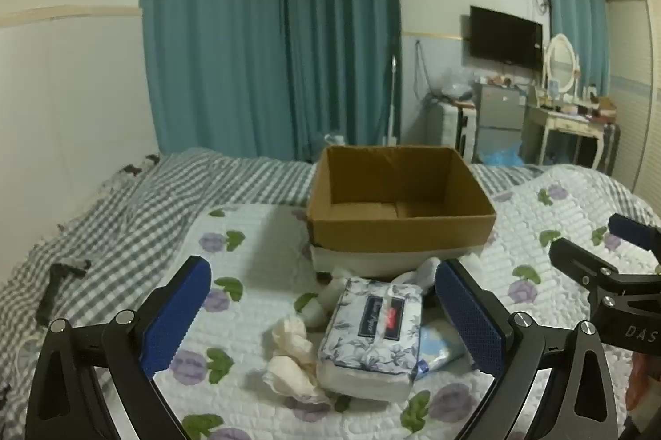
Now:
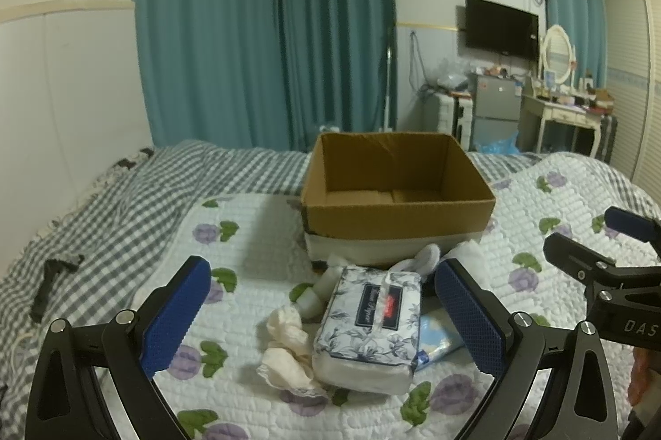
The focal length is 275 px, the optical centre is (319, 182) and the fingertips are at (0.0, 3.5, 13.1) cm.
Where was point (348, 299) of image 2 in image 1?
[352, 310]
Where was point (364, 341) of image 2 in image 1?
[367, 351]
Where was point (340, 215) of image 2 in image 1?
[344, 228]
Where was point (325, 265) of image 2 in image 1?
[330, 276]
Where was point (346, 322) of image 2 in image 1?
[350, 332]
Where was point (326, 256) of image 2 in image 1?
[331, 267]
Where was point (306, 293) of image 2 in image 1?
[311, 303]
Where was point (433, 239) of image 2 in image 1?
[435, 253]
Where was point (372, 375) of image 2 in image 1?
[373, 383]
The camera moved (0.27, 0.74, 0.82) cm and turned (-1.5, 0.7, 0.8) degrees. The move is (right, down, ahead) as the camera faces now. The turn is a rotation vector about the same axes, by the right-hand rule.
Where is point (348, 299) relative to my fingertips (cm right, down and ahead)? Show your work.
Same point in image 1: (352, 310)
Lens distortion: small
With the camera's turn undone = (352, 310) rotated by (1.5, -0.7, -0.8) degrees = (350, 301)
Disparity in x = 350 − 348 = 2 px, too small to triangulate
Depth ≈ 22.9 cm
Right of the camera ≈ 2.6 cm
Down from the camera ≈ 10.5 cm
Offset = (right, down, depth) − fingertips = (2.6, 10.5, 22.9) − (0.0, 3.5, 13.1) = (2.6, 7.0, 9.8) cm
If I closed now, would that point be between the fingertips? no
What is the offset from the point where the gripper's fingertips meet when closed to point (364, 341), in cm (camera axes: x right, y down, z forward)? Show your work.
Same point in image 1: (367, 351)
Lens distortion: too large to triangulate
Depth ≈ 18.5 cm
Right of the camera ≈ 3.5 cm
Down from the camera ≈ 12.3 cm
Offset = (right, down, depth) − fingertips = (3.5, 12.3, 18.5) − (0.0, 3.5, 13.1) = (3.5, 8.8, 5.4) cm
If I closed now, would that point be between the fingertips? no
